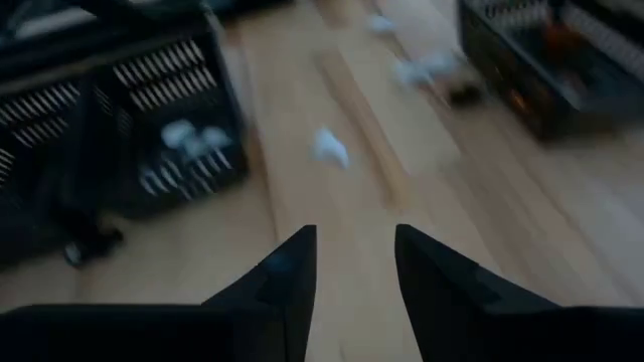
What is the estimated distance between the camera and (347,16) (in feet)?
1.191

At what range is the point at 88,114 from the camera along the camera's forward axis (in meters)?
0.235

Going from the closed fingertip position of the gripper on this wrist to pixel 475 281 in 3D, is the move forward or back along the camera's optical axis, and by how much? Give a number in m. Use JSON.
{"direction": "back", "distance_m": 0.042}

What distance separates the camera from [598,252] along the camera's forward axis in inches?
6.81

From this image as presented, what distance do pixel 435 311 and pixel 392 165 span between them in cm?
16.1

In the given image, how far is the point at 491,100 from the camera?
0.251 meters

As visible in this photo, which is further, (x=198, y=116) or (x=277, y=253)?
(x=198, y=116)

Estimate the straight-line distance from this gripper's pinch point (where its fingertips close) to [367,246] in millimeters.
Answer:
91

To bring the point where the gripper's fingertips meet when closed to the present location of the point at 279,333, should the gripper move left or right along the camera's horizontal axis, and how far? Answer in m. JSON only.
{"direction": "left", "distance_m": 0.018}

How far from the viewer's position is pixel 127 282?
0.681 ft

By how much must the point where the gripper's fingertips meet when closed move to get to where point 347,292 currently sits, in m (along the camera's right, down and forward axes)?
(0.003, 0.042, 0.073)

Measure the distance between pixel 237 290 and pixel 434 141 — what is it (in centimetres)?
20.4

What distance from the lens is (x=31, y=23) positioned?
447 millimetres

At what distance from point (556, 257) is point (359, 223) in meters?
0.108

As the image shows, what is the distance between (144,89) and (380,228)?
24.5 cm

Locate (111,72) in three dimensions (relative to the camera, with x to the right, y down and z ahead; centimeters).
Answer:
(-18.0, -9.3, 27.7)

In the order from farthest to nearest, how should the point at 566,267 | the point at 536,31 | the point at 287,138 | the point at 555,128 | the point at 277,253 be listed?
the point at 536,31, the point at 287,138, the point at 555,128, the point at 566,267, the point at 277,253

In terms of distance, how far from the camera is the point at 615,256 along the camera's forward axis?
171 mm

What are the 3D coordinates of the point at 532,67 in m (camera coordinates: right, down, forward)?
(0.122, -0.067, 0.191)

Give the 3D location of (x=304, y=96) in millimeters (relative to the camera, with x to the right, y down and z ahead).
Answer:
(-17, -77, 292)

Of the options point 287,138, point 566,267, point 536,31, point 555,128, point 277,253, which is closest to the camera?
point 277,253

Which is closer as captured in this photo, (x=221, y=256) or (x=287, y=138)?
(x=221, y=256)

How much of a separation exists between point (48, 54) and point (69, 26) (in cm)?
4.6

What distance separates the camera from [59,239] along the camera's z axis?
213 mm

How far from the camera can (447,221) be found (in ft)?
0.649

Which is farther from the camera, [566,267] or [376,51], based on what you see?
[376,51]

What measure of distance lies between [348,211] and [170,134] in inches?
6.65
